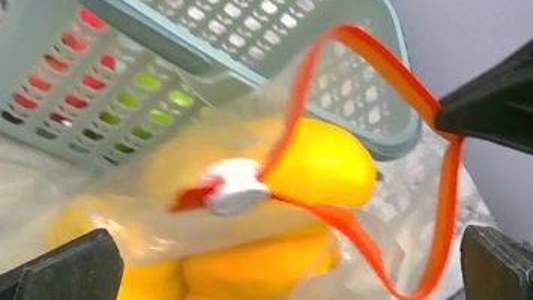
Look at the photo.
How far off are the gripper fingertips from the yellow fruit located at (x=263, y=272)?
Approximately 10.6 cm.
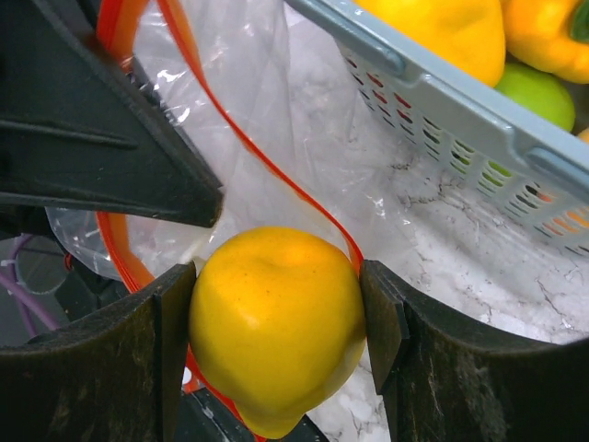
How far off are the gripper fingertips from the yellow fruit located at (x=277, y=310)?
Approximately 3.7 cm.
